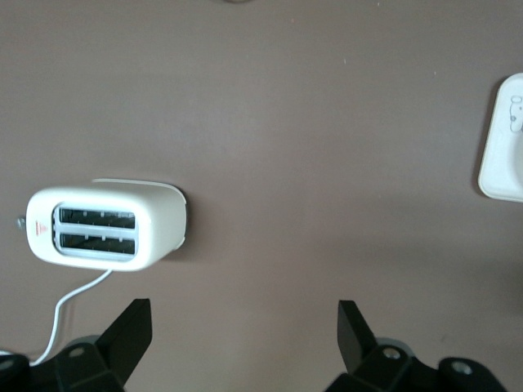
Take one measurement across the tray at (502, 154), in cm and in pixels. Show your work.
True span ≈ 20.2 cm
Opposite edges: (500, 86), (500, 199)
Apparent span = 199 - 86 = 113 px
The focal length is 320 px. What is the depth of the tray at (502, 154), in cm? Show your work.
Depth = focal length × true span / apparent span = 320 × 20.2 / 113 = 57.2 cm
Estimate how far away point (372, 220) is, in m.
0.613
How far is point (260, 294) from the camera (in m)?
0.653
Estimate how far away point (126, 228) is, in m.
0.519
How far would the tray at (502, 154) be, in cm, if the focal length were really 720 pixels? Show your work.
Depth = focal length × true span / apparent span = 720 × 20.2 / 113 = 128.7 cm
